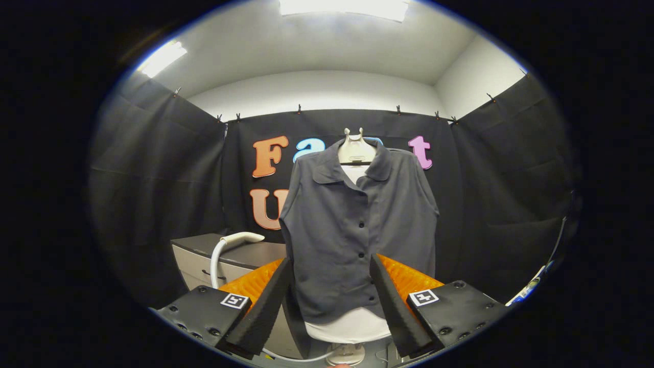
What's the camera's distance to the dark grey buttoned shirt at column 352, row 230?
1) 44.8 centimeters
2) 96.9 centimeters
1) 44.8 centimeters
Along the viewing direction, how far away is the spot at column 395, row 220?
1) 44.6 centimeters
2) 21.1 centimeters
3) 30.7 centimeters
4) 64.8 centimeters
1) 44.6 centimeters
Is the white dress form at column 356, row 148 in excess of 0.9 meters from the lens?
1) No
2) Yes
1) No
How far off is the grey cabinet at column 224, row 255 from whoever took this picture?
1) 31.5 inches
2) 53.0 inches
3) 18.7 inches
3) 18.7 inches
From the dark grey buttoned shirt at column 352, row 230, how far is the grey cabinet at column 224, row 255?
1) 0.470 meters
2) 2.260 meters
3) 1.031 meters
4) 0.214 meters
1) 0.470 meters
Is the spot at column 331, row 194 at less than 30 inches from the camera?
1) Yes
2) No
1) Yes
